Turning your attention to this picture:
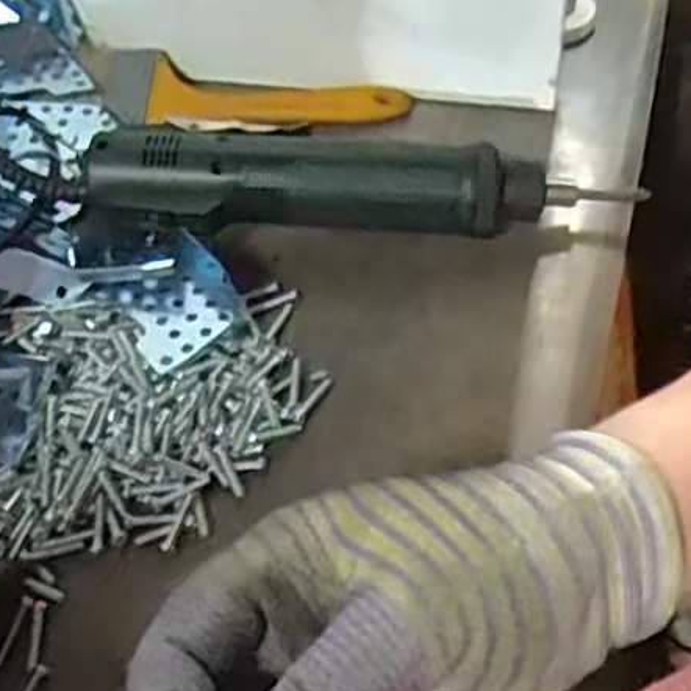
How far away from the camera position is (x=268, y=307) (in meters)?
0.396

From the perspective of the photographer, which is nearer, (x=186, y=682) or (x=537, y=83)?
(x=186, y=682)

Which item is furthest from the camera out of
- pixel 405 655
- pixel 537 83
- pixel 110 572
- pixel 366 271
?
pixel 537 83

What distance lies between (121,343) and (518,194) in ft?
0.601

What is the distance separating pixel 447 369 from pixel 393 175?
0.295 feet

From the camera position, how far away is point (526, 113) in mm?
466

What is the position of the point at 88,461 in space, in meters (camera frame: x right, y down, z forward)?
(-0.095, 0.043, 0.339)

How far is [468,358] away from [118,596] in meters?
0.158

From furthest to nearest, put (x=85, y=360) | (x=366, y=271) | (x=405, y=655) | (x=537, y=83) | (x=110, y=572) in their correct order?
(x=537, y=83) → (x=366, y=271) → (x=85, y=360) → (x=110, y=572) → (x=405, y=655)

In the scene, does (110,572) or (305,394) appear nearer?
(110,572)

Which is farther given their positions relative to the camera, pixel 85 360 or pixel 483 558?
pixel 85 360

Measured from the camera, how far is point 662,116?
1416mm

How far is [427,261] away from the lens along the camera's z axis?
0.406m

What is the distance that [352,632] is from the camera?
0.701ft

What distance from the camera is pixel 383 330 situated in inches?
15.15

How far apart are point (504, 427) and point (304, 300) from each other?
10.5 cm

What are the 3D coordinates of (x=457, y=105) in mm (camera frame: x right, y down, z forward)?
(59, -127, 471)

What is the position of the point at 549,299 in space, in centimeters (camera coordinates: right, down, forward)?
(8.6, -2.0, 38.6)

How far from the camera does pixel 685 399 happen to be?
0.958 ft

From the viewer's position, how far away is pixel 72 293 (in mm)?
389

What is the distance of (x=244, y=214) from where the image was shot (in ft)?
1.336

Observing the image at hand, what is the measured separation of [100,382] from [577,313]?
0.198m

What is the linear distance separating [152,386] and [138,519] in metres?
0.052
